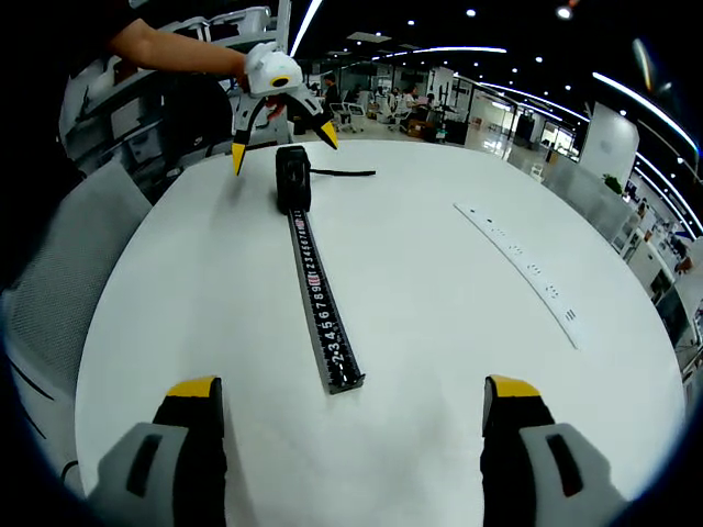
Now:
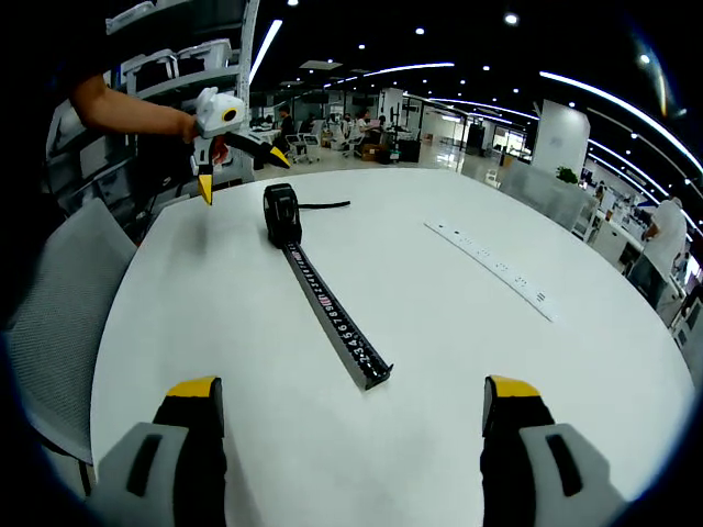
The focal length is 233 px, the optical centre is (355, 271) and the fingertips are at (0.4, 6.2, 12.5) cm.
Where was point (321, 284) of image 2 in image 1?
[315, 260]
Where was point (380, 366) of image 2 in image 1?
[353, 371]
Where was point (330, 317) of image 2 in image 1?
[313, 300]
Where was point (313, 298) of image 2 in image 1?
[302, 275]
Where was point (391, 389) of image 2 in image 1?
[364, 395]
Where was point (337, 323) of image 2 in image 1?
[320, 308]
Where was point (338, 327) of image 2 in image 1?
[319, 314]
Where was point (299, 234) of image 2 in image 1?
[307, 200]
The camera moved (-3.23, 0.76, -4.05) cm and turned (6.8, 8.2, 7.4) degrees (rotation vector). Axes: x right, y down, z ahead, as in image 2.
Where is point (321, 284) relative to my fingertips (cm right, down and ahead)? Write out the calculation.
In image 1: (315, 260)
Lens distortion: small
With the camera's turn undone = (315, 260) rotated by (-6.8, -8.2, -7.4) degrees = (280, 295)
Parallax in x = 280 - 321 = -41 px
Pixels from centre = 280 - 355 = -75 px
Depth = (focal length × move right - pixels from centre × move ahead) / parallax = (233 × (-3.23) - (-75) × (-4.05)) / (-41) = (-752.59 - 303.75) / (-41) = -1056.34 / (-41) = 25.8 cm
Right of the camera = (x - centre x) × depth / focal length = (321 - 355) × 25.8 / 233 = -3.8 cm
Down from the camera = (y - centre y) × depth / focal length = (284 - 271) × 25.8 / 233 = 1.4 cm
Offset = (right, down, depth) - fingertips = (-3.8, 1.4, 25.8) - (0.4, 6.2, 12.5) = (-4.2, -4.8, 13.3) cm
Between the fingers? no
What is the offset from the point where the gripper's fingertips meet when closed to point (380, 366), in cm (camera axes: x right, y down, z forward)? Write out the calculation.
In image 1: (353, 371)
Lens distortion: small
With the camera's turn undone = (353, 371) rotated by (-6.8, -8.2, -7.4) degrees = (334, 408)
Parallax in x = 334 - 380 = -46 px
Pixels from centre = 334 - 355 = -21 px
Depth = (focal length × move right - pixels from centre × move ahead) / parallax = (233 × (-3.23) - (-21) × (-4.05)) / (-46) = (-752.59 - 85.05) / (-46) = -837.64 / (-46) = 18.2 cm
Right of the camera ≈ 2.1 cm
Down from the camera ≈ 7.9 cm
Offset = (right, down, depth) - fingertips = (2.1, 7.9, 18.2) - (0.4, 6.2, 12.5) = (1.7, 1.7, 5.7) cm
Between the fingers? no
